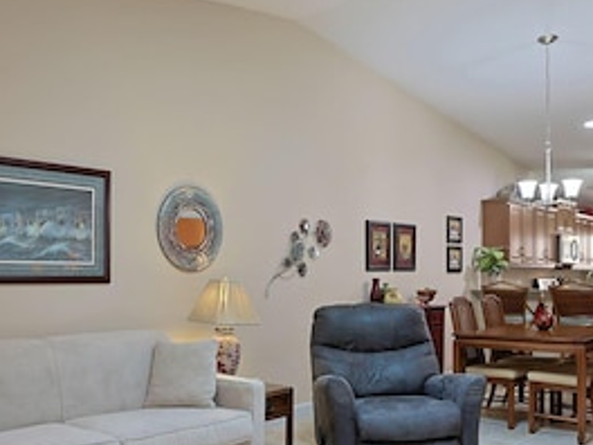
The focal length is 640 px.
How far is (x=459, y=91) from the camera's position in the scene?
22.0 feet

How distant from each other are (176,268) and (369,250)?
2325 millimetres

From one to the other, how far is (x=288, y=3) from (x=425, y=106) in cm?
251

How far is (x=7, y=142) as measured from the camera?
349 centimetres

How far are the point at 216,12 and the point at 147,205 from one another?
1559mm

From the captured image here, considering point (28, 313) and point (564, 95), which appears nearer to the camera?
point (28, 313)

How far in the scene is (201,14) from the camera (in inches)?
184

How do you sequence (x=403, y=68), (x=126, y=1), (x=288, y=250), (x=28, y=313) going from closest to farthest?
(x=28, y=313)
(x=126, y=1)
(x=288, y=250)
(x=403, y=68)

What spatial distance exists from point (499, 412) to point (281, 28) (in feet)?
12.1

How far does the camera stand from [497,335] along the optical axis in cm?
521

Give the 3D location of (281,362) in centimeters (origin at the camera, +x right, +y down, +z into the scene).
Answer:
(-14, 116, 513)

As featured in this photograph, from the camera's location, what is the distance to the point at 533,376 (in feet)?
16.4

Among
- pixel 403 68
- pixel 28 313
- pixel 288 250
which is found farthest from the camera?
pixel 403 68

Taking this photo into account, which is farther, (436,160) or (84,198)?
(436,160)

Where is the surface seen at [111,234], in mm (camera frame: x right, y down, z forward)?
(-1190, 84, 3959)

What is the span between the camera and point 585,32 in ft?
17.8

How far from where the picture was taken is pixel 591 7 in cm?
510

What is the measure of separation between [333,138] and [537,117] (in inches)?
98.8

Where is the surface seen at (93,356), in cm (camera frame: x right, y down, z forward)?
(-114, 75, 339)

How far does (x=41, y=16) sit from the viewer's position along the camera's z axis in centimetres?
372

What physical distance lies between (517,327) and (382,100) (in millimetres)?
2434

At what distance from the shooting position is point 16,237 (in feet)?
11.4
